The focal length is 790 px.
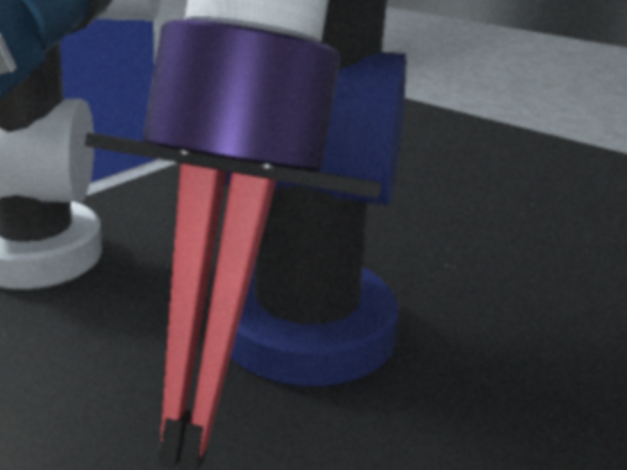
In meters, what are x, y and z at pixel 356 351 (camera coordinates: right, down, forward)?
(0.029, 0.082, 0.578)

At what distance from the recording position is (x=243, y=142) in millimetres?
283

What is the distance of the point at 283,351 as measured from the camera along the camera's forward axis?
22.42 inches

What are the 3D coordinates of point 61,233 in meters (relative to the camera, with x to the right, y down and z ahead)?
(-0.227, -0.001, 0.697)

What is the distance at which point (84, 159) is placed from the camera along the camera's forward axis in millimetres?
691

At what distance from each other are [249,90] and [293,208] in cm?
27.3

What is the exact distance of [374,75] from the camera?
51.2 cm

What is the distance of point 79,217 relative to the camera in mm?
728

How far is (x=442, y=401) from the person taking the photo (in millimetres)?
580

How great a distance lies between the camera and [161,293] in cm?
68.3

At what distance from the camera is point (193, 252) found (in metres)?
0.316

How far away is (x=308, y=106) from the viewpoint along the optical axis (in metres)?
0.294

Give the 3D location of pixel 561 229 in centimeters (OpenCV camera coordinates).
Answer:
(25.5, -0.7, 83.7)
